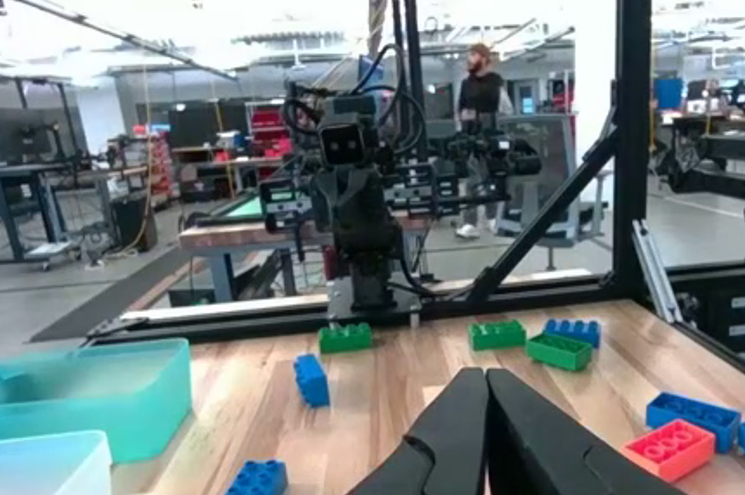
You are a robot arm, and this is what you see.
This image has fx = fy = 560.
what move, relative to the hand itself, reaches the orange block
A) 150 mm to the right, then 179 mm down, then 237 mm forward
B) 150 mm to the left, then 179 mm up, then 237 mm forward
C) 150 mm to the left, then 179 mm down, then 237 mm forward
D) 150 mm to the right, then 179 mm up, then 237 mm forward
=> A
